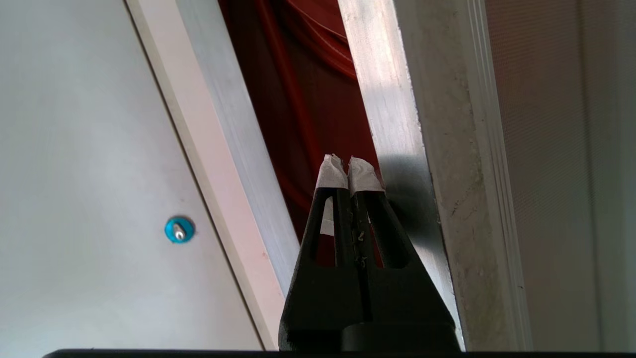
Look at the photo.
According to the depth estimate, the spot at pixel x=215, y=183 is 19.7 inches from the camera.
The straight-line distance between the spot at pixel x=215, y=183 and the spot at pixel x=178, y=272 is 7.4 inches.
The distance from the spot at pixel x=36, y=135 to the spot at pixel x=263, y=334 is 19.7 inches.
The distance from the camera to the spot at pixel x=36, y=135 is 19.1 inches.
